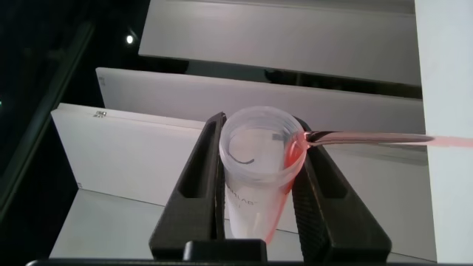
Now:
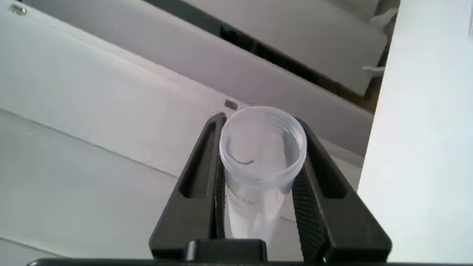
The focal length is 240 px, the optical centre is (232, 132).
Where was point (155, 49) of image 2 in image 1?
[203, 109]
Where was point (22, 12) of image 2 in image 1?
[103, 115]
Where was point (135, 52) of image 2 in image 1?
[188, 117]
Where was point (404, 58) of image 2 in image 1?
[431, 37]
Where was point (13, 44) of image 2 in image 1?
[101, 140]
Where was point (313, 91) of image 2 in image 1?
[367, 101]
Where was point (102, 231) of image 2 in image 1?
out of view
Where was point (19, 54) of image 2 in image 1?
[105, 146]
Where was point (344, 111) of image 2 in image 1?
[413, 111]
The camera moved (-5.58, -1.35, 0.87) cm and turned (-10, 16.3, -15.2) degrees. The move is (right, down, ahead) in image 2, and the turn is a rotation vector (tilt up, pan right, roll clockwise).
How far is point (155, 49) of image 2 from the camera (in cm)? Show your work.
Same point in image 1: (203, 109)
Lens distortion: small
Corrected for the turn = (203, 109) rotated by (10, -16.3, 15.2) degrees = (142, 45)
Shift in x = 142 - 155 = -13 px
Pixels from centre = 142 - 232 = -90 px
Depth = (focal length × move right - pixels from centre × move ahead) / shift = (240 × (-5.58) - (-90) × 0.87) / (-13) = (-1339.2 - (-78.3)) / (-13) = -1260.9 / (-13) = 97.0 cm
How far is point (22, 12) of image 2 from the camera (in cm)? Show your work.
Same point in image 1: (103, 115)
Lens distortion: small
Corrected for the turn = (103, 115) rotated by (10, -16.3, 15.2) degrees = (6, 8)
Shift in x = 6 - 22 = -16 px
Pixels from centre = 6 - 232 = -226 px
Depth = (focal length × move right - pixels from centre × move ahead) / shift = (240 × (-5.58) - (-226) × 0.87) / (-16) = (-1339.2 - (-196.62)) / (-16) = -1142.58 / (-16) = 71.4 cm
